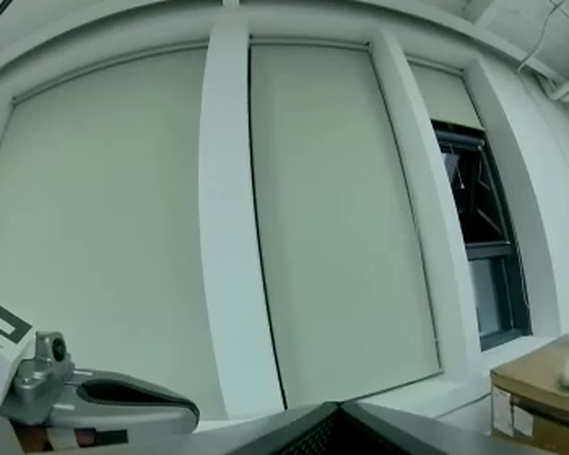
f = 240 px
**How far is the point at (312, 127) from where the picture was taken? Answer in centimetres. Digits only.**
122.7

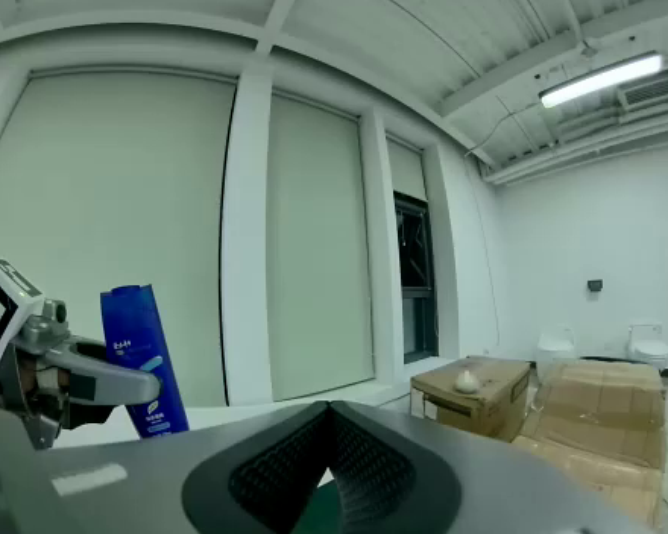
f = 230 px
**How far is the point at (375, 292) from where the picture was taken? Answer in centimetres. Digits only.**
150.5

